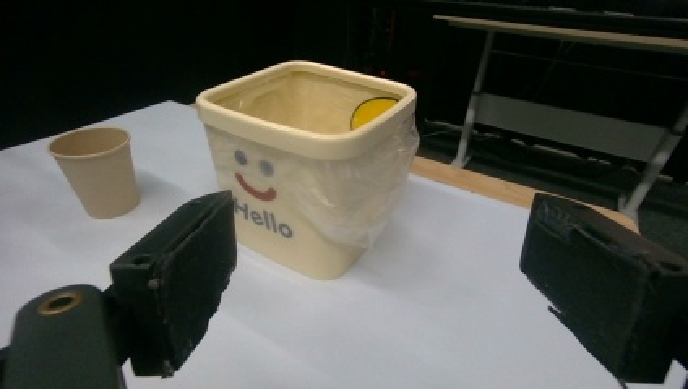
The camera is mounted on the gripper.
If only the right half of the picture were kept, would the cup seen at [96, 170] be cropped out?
yes
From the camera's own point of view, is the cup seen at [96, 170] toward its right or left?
left
